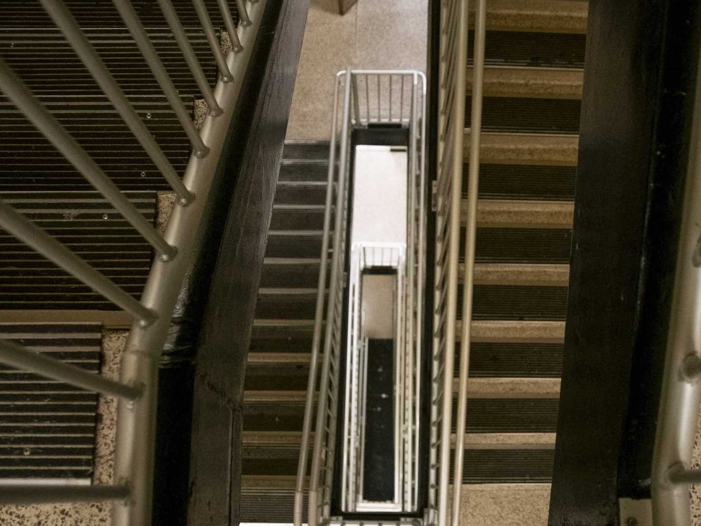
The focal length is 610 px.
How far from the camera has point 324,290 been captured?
4.49 meters

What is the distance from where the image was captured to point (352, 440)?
16.3 feet

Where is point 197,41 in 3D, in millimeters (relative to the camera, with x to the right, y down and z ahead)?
(-479, -703, 2032)

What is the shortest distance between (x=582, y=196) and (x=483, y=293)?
2054mm

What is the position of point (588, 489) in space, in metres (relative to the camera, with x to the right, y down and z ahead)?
(0.43, 0.41, 1.04)

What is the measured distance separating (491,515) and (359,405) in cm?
399

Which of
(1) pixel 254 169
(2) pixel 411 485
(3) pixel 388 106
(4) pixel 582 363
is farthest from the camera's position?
(3) pixel 388 106

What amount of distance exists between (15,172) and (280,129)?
80 centimetres

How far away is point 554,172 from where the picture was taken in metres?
3.08

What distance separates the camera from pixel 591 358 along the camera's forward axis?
1.11 metres

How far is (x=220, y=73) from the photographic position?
146cm

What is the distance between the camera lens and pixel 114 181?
168 centimetres

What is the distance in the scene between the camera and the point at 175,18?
1.14m

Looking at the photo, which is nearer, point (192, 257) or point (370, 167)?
point (192, 257)

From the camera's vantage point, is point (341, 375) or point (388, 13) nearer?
point (341, 375)

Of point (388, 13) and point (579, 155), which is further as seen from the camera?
point (388, 13)

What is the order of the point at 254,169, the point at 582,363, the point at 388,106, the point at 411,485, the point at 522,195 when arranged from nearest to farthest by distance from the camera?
the point at 582,363 < the point at 254,169 < the point at 522,195 < the point at 411,485 < the point at 388,106

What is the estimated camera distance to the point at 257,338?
5226 mm

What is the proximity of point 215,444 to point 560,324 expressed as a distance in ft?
7.51

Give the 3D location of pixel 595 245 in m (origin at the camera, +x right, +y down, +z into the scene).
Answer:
(0.45, -0.03, 1.09)

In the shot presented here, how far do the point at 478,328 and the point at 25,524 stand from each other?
2.28 metres

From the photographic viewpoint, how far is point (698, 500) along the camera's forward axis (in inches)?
45.1

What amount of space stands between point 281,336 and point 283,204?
144cm
